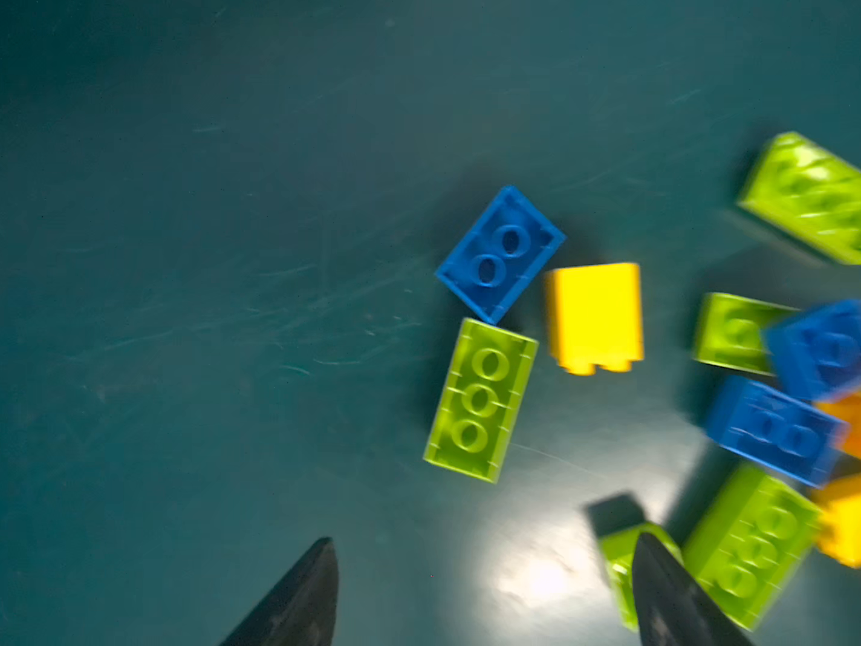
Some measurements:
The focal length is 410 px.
Suppose the green brick at (820, 198) and the yellow brick at (594, 294) swapped spots. In the image, which side of the yellow brick at (594, 294) would the green brick at (820, 198) then be on: left or right? Left.
If this image were projected onto a thin screen and watched from in front of the screen, would the yellow brick at (594, 294) appear to the right or left of the green brick at (820, 198)? Left.
